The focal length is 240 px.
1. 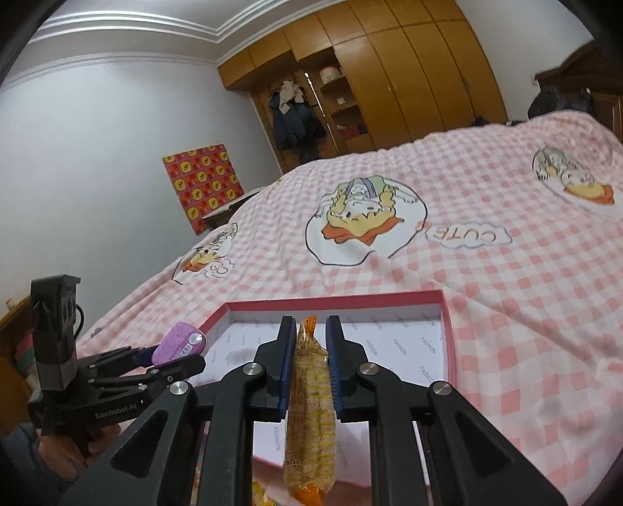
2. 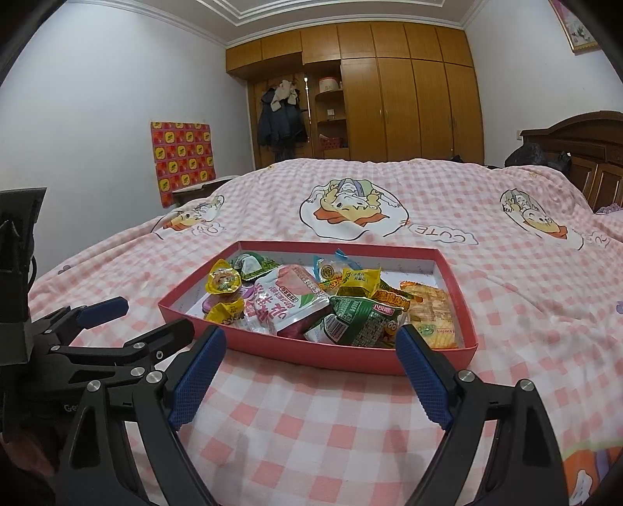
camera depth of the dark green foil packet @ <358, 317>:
0.16 m
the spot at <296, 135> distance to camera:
2.87 m
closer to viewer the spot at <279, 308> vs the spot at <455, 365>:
the spot at <455, 365>
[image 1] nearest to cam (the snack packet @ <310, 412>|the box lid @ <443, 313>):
the snack packet
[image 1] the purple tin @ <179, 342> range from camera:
0.19 m
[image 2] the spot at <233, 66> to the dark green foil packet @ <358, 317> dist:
3.46 m
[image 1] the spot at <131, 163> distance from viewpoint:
1.38 m
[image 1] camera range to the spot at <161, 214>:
1.65 m
